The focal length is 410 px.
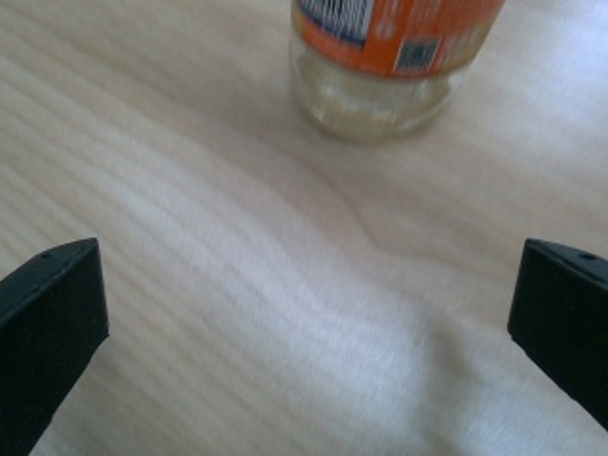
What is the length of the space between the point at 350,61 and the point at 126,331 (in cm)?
10.1

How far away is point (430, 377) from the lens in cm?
11.6

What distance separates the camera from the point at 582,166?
149mm

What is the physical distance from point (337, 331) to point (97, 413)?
0.226 feet

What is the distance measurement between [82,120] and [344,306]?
117 millimetres

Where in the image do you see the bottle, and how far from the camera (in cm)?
[384,57], 11.5 cm

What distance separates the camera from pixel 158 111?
0.152 meters

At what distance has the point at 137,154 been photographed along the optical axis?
0.142 metres

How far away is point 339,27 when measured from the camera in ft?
0.369

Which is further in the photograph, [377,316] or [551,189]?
[551,189]

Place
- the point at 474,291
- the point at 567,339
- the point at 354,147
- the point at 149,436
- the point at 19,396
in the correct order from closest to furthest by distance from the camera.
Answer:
1. the point at 19,396
2. the point at 567,339
3. the point at 149,436
4. the point at 474,291
5. the point at 354,147

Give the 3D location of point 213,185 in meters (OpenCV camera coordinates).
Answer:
(-0.031, -0.015, 0.138)

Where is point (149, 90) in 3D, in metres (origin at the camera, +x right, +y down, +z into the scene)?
(-0.061, -0.054, 0.156)

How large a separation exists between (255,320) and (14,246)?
0.270 feet

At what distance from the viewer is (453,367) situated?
0.117m

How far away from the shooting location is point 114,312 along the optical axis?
118 millimetres

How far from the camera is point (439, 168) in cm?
14.6

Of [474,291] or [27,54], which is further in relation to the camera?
[27,54]
